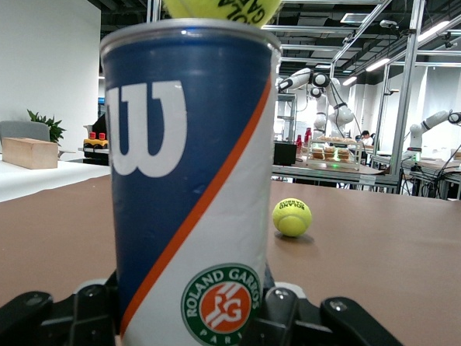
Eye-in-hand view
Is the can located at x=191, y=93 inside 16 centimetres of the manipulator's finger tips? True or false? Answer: True
